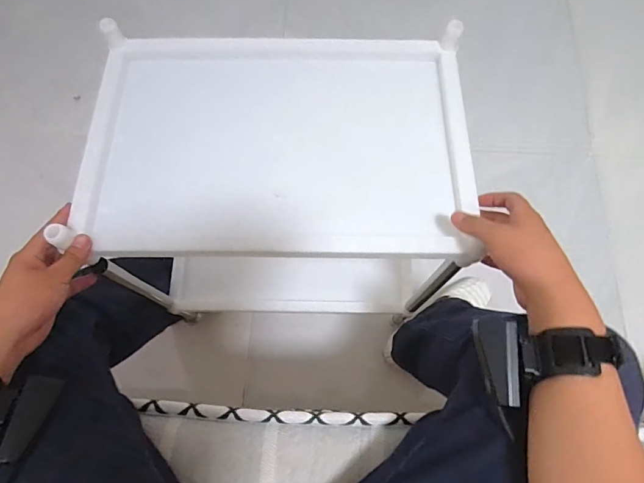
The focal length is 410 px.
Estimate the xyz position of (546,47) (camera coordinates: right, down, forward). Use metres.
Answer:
(0.628, -0.543, 1.173)

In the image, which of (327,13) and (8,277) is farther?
(327,13)

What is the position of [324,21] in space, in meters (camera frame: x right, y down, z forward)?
(0.007, -0.655, 1.241)

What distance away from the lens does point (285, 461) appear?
434mm

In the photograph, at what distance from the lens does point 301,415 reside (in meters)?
0.45

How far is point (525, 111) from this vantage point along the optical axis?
1087 mm

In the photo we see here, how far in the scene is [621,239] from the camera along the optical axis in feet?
3.19

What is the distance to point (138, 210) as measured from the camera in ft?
1.64

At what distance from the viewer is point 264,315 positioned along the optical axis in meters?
0.85

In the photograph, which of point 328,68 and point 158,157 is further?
point 328,68

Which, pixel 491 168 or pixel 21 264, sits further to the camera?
pixel 491 168

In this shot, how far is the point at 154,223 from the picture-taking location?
51.5cm

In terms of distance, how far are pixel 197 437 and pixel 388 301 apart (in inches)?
15.89

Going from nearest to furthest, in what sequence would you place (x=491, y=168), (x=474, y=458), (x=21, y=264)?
(x=474, y=458) < (x=21, y=264) < (x=491, y=168)

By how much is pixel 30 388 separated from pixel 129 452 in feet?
0.35

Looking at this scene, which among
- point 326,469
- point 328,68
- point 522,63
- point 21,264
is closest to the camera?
point 21,264

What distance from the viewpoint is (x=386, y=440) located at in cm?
44.3

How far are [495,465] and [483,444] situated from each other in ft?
0.06

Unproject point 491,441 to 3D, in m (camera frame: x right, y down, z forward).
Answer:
(0.139, 0.164, 0.337)

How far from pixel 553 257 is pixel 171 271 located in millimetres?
604

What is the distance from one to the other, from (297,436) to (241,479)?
0.07 metres

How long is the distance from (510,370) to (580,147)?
0.89 m

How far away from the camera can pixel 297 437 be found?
1.452 ft
